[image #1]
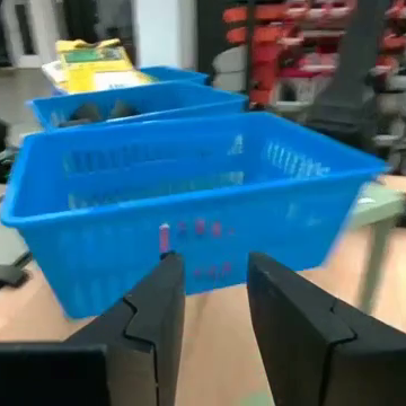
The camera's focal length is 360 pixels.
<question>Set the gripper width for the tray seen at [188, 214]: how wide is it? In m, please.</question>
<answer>Approx. 0.144 meters</answer>
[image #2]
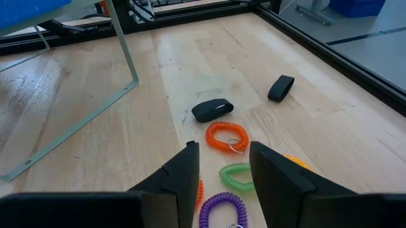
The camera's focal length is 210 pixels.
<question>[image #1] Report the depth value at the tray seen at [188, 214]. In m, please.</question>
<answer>Approx. 0.138 meters</answer>
